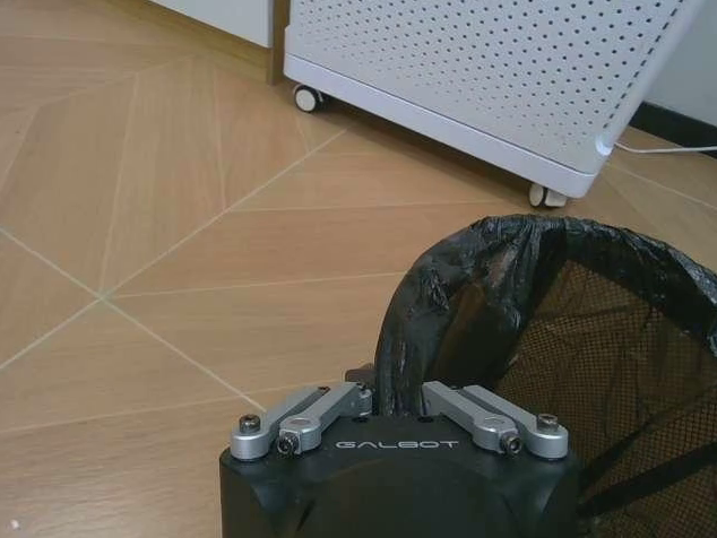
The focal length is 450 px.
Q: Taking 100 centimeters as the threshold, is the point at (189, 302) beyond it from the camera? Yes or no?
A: no
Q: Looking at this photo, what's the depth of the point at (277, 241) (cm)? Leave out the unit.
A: 60.0
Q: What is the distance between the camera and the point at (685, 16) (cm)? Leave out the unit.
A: 50.0
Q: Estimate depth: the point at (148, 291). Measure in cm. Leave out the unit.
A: 51.0
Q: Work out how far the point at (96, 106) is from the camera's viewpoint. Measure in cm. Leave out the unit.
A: 75.5
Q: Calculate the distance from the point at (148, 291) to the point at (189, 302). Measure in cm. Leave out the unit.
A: 4.9
